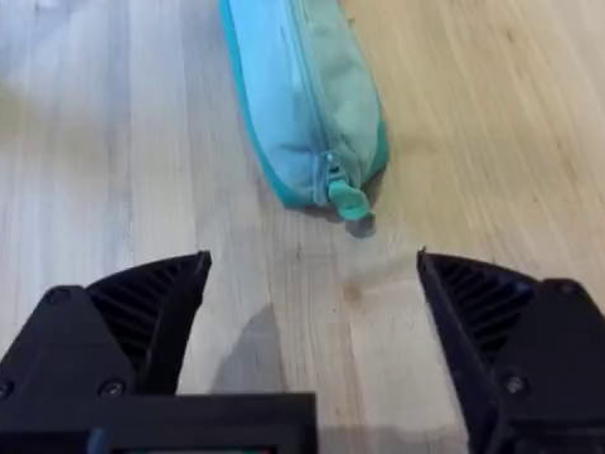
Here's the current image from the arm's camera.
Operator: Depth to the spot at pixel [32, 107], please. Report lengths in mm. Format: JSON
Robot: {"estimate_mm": 378}
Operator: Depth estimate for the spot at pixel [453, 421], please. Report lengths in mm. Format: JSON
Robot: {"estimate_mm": 248}
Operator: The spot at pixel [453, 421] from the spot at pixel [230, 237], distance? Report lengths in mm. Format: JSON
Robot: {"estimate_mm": 173}
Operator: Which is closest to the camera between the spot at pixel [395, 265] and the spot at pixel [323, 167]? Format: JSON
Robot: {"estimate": "spot at pixel [323, 167]"}
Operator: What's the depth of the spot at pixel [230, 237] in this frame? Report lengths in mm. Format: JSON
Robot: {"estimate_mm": 308}
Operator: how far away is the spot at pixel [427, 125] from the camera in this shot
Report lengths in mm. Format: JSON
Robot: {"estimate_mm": 305}
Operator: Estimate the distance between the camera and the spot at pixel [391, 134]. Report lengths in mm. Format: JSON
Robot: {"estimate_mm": 308}
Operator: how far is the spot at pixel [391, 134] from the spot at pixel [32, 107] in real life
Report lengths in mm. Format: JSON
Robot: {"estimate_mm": 291}
